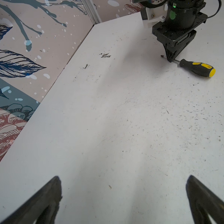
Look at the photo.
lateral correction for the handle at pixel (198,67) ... Right
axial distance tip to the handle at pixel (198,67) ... 9.3 inches
